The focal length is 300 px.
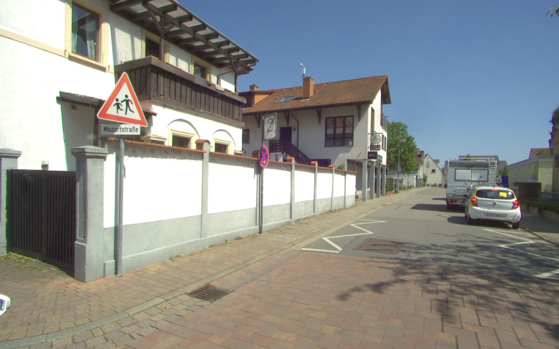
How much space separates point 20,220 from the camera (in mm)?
5379

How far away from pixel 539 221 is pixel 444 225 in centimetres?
586

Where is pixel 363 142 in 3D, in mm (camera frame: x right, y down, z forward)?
(6158, -2234, 21997)

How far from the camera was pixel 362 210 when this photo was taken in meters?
16.7

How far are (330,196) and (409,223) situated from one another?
3.78 m

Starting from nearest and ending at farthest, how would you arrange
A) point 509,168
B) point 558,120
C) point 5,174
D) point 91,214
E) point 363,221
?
point 91,214, point 5,174, point 363,221, point 558,120, point 509,168

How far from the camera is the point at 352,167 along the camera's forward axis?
2424cm

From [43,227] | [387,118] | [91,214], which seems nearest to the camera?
[91,214]

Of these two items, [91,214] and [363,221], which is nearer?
[91,214]

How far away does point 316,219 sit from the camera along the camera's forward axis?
11.7 m

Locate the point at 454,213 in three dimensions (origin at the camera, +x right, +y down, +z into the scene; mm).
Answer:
(9594, 2034, 16519)

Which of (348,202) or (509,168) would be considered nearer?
(348,202)

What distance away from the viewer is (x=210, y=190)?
22.0 feet

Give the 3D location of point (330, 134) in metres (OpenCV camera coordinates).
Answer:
(3.97, -3.02, 23.42)

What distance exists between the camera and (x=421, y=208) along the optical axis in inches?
736

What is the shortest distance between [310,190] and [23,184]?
353 inches

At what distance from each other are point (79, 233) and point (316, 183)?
9384mm

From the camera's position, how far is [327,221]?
459 inches

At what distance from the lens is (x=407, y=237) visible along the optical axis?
8.77 metres

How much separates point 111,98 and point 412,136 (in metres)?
52.5

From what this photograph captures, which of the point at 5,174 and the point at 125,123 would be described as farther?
the point at 5,174

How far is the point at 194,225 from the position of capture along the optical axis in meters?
6.16

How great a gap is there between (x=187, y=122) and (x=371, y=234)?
6.70m
